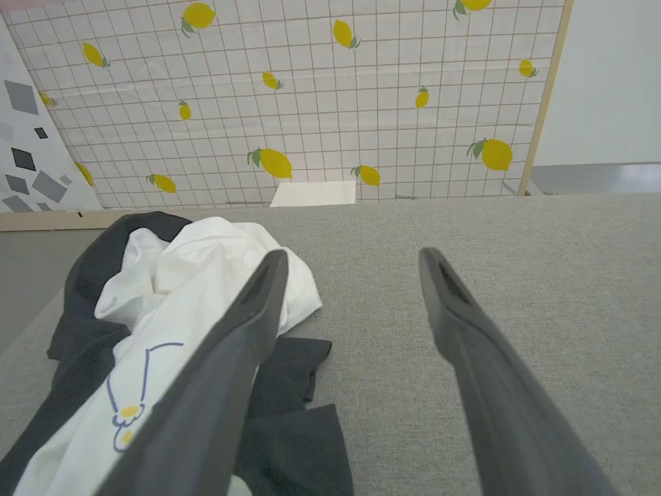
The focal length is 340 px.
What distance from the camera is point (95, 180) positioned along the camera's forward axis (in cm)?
102.1

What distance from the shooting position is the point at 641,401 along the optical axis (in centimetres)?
20.6

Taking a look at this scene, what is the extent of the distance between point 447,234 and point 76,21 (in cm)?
94.8

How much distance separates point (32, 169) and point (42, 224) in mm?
230

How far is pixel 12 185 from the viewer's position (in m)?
1.048

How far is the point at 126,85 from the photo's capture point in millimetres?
832

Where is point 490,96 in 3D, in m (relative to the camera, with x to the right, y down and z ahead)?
(0.385, -0.365, 0.788)

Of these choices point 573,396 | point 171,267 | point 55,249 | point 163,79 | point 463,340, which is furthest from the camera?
point 55,249

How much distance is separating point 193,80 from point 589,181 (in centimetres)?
125.4

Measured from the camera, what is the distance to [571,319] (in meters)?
0.259

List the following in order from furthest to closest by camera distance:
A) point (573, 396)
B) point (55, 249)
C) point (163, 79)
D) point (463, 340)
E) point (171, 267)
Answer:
point (55, 249), point (163, 79), point (171, 267), point (573, 396), point (463, 340)

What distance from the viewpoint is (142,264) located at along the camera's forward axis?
10.71 inches

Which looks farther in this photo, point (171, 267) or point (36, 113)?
point (36, 113)

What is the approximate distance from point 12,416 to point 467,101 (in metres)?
0.930

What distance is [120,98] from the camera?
0.853 meters

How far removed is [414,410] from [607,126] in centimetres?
119.4

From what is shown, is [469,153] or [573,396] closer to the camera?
[573,396]

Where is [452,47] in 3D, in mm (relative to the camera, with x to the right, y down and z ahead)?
(272, -451, 730)

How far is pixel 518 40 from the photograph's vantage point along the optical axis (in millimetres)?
709

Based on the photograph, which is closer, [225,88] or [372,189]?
[225,88]

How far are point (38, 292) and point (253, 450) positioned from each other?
1.108 metres

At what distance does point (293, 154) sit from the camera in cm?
92.4

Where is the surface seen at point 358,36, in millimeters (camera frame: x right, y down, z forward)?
(61, -472, 732)
